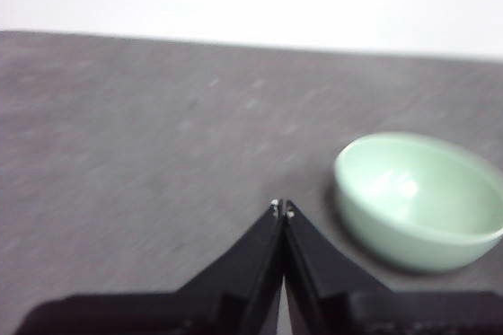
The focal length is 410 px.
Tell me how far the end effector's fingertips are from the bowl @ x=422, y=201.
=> approximately 26.7 cm
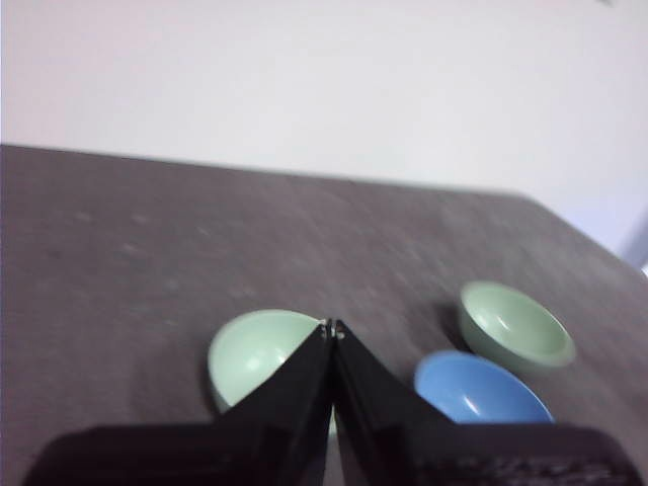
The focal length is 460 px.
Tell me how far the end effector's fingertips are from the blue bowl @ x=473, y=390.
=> approximately 39.9 cm
